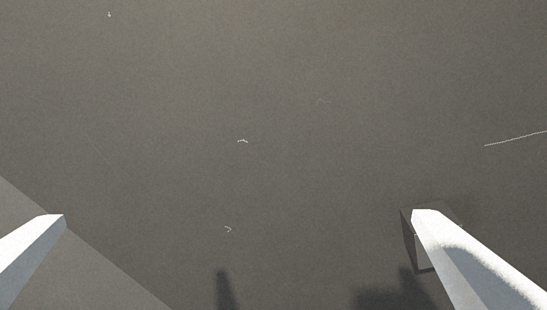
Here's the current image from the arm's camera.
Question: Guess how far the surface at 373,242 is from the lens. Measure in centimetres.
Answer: 25.0 centimetres from the camera.

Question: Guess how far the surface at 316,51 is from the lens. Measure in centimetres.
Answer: 19.6 centimetres from the camera.

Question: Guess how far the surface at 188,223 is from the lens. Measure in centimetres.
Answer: 24.5 centimetres from the camera.

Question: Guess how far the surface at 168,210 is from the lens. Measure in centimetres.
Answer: 24.0 centimetres from the camera.

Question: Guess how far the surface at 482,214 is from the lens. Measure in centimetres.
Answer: 24.0 centimetres from the camera.

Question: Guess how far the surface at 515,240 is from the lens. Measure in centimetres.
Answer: 24.8 centimetres from the camera.

